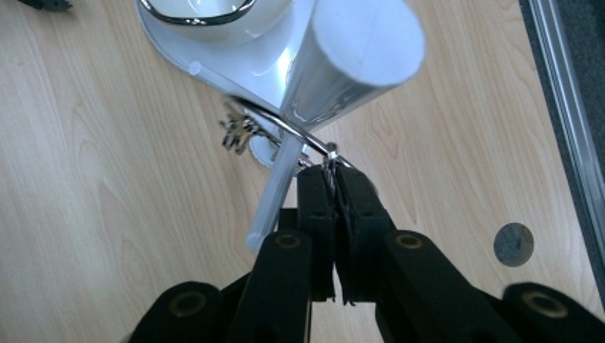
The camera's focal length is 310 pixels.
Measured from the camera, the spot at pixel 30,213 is 0.277 m away.
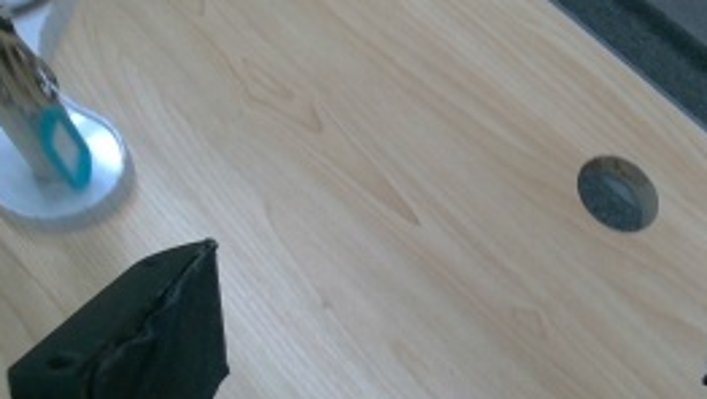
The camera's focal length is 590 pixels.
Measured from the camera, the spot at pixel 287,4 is 0.353 m away.
